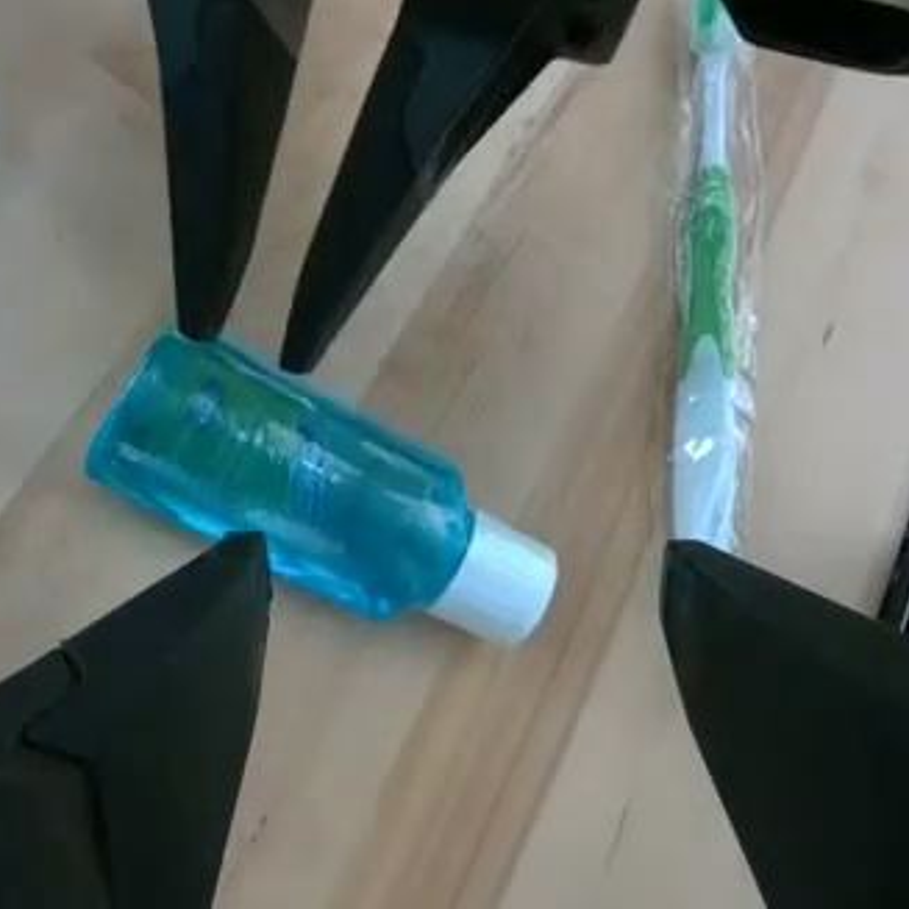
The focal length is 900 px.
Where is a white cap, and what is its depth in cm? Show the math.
Location: (493, 601)
Endpoints: (476, 631), (524, 534)
Span in the image = √((524 - 476)² + (631 - 534)²) = 108 px
Real span ≈ 2.1 cm
Depth = focal length × real span / span in the image = 900 × 2.1 / 108 = 17.5 cm
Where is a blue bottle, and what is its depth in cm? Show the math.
Location: (232, 451)
Endpoints: (127, 395), (543, 613)
Span in the image = √((543 - 127)² + (613 - 395)²) = 470 px
Real span ≈ 8.8 cm
Depth = focal length × real span / span in the image = 900 × 8.8 / 470 = 16.9 cm
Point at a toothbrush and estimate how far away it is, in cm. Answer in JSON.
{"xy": [707, 393], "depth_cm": 21.1}
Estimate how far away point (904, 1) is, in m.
0.127
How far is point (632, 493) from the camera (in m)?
0.210
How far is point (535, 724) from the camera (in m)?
0.190
